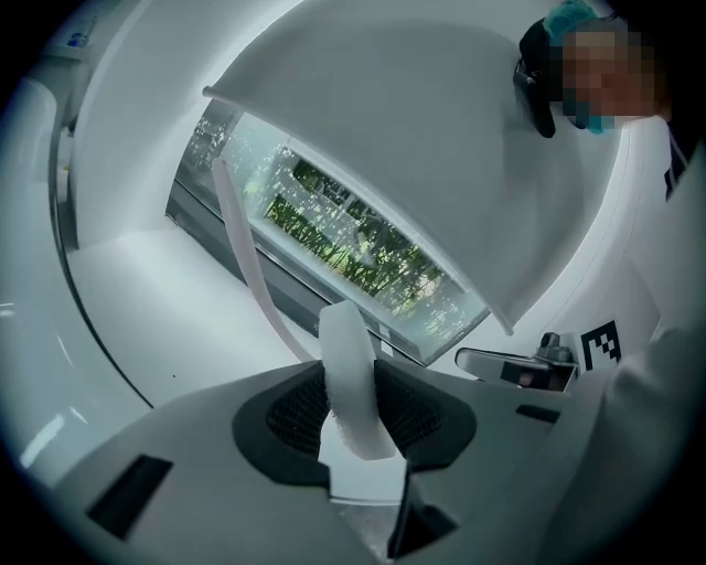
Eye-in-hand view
**Question:** Estimate how far from the lens pixel (305, 305) is. Use cm.
**Answer:** 33.8 centimeters

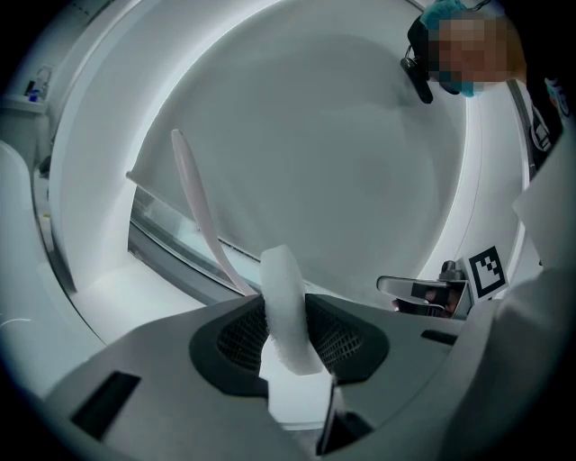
**Question:** Estimate how far from the lens the sponge at (286, 311) is. Use cm.
**Answer:** 8.6 centimeters

